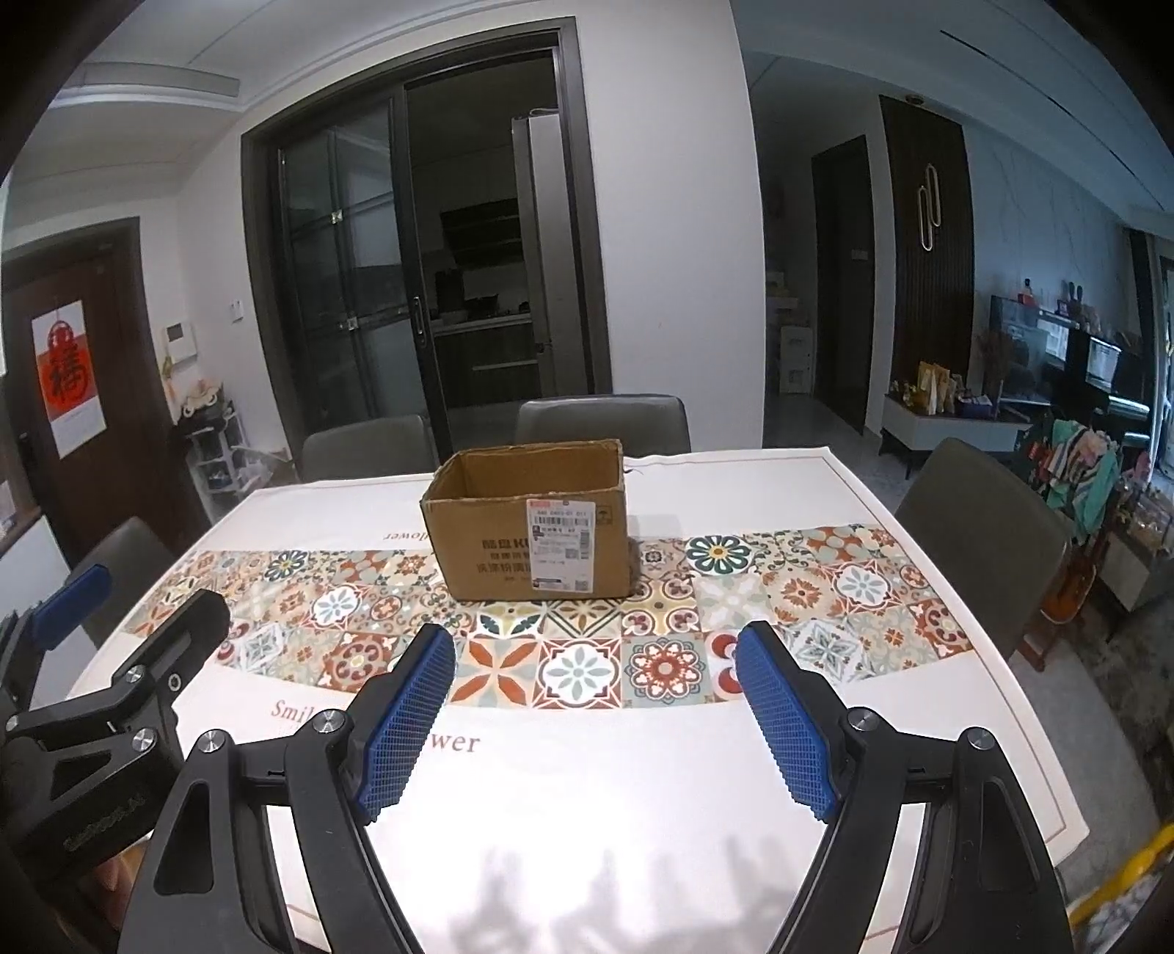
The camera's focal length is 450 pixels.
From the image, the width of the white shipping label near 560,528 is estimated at 73 mm.
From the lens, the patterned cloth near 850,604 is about 478 mm away.
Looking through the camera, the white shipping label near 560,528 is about 490 mm away.
